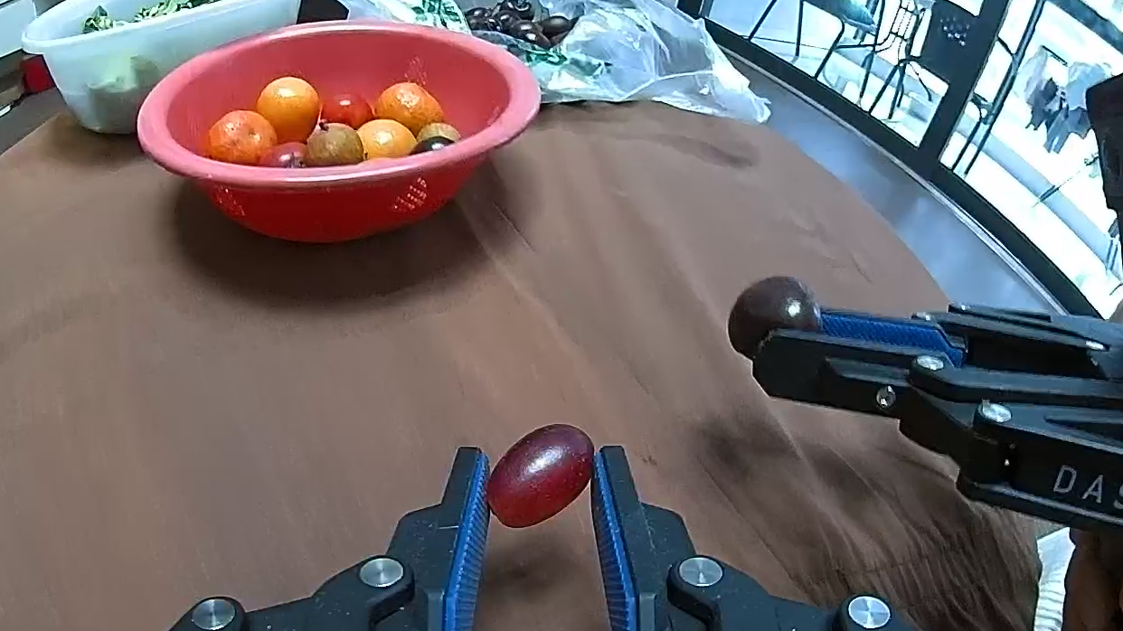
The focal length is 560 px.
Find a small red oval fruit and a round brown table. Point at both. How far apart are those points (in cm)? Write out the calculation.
Small red oval fruit: at (541, 475), depth ≈ 11.8 cm
Round brown table: at (103, 423), depth ≈ 15.4 cm
Offset across the image ≈ 15.7 cm
Depth offset = 15.4 - 11.8 = 3.6 cm
Total distance = sqrt(offset across the image^2 + depth offset^2) = sqrt(15.7^2 + 3.6^2) = 16.1 cm
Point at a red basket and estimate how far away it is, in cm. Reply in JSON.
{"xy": [340, 195], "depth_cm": 19.4}
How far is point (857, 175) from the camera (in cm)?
165.6
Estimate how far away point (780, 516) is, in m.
0.178
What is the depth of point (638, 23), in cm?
38.0
